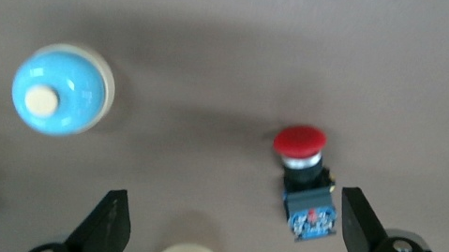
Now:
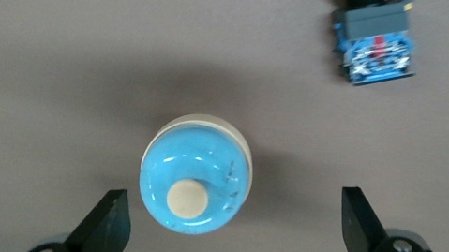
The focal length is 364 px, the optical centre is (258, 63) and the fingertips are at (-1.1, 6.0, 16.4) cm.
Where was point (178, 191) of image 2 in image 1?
out of view
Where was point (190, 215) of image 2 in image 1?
out of view
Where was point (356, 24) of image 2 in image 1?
[295, 202]
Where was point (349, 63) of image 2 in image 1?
[291, 226]
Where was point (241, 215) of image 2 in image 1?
out of view
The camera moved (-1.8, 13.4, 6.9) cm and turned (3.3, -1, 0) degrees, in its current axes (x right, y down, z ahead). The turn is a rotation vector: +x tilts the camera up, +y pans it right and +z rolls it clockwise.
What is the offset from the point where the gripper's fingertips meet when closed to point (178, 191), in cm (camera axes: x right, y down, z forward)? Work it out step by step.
Same point in image 1: out of view, so can't triangulate
Depth ~ 17.7 cm
Right of the camera = (x - centre x) * depth / focal length = (178 - 258) * 17.7 / 364 = -3.9 cm
Down from the camera = (y - centre y) * depth / focal length = (191 - 63) * 17.7 / 364 = 6.2 cm
From the fingertips = (right, down, depth) - fingertips = (-3.9, 6.2, 17.7) - (-1.1, 6.0, 16.4) = (-2.8, 0.2, 1.3) cm
Between the fingers? maybe
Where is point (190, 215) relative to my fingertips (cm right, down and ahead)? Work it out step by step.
Same point in image 1: out of view, so can't triangulate
Depth ~ 17.8 cm
Right of the camera = (x - centre x) * depth / focal length = (190 - 258) * 17.8 / 364 = -3.3 cm
Down from the camera = (y - centre y) * depth / focal length = (215 - 63) * 17.8 / 364 = 7.4 cm
From the fingertips = (right, down, depth) - fingertips = (-3.3, 7.4, 17.8) - (-1.1, 6.0, 16.4) = (-2.2, 1.4, 1.4) cm
Between the fingers? maybe
